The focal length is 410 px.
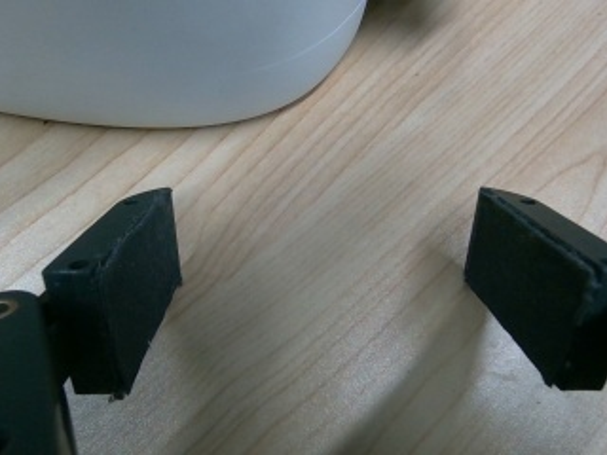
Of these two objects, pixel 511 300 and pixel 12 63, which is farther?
pixel 12 63

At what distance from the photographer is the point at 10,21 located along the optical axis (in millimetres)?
87

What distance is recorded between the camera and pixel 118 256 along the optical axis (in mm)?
68

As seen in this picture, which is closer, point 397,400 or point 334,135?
point 397,400

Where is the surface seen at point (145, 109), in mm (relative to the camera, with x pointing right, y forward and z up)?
(-42, 107, 31)

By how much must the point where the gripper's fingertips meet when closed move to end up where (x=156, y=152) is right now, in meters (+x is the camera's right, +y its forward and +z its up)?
(-0.050, 0.002, 0.028)

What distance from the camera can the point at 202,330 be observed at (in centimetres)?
9.5

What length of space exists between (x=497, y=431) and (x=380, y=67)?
0.348ft

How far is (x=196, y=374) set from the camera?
0.091 meters

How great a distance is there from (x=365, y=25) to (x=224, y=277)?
99mm

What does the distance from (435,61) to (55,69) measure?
0.361 feet

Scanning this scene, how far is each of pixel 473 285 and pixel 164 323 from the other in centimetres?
7.4

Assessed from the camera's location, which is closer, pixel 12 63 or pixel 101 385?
pixel 101 385

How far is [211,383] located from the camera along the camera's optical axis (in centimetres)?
9.0

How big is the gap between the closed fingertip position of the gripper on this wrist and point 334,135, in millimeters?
34

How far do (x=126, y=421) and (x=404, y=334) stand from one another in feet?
0.211

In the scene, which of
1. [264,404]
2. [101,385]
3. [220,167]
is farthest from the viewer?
[220,167]

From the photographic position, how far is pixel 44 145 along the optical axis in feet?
0.377

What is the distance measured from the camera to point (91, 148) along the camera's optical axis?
0.115 metres

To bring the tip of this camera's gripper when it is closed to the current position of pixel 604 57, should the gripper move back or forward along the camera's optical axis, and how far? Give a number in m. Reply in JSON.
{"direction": "forward", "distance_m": 0.025}

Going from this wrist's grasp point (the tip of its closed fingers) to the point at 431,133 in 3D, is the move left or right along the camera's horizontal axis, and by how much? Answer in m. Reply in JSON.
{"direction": "right", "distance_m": 0.030}

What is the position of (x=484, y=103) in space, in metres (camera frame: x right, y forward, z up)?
(0.056, 0.127, 0.038)

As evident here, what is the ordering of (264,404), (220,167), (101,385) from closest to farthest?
(101,385), (264,404), (220,167)

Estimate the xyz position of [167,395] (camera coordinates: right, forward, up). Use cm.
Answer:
(-3.0, 8.9, -3.7)

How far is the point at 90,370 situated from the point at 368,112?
9.8 centimetres

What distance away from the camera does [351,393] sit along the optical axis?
90mm

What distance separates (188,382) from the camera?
0.090m
